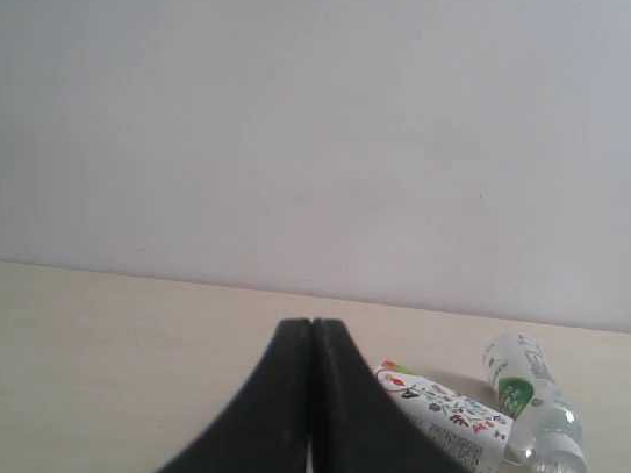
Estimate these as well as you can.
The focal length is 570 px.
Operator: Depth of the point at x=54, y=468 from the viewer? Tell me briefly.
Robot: 395 mm.
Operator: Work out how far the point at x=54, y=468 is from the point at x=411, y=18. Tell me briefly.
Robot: ~542 mm
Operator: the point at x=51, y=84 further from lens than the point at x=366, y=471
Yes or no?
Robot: Yes.
